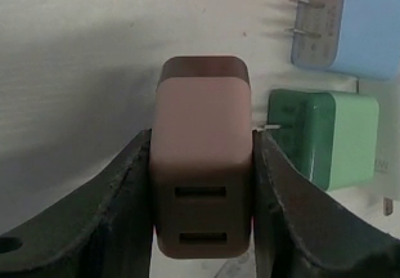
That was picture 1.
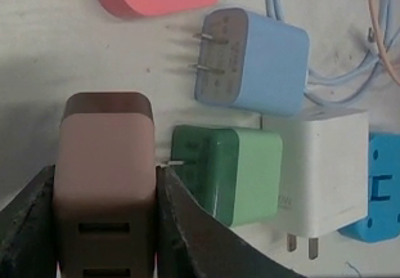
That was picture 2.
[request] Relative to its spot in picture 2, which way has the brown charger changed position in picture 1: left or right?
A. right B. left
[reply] A. right
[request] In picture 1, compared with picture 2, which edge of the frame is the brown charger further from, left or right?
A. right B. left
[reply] B. left
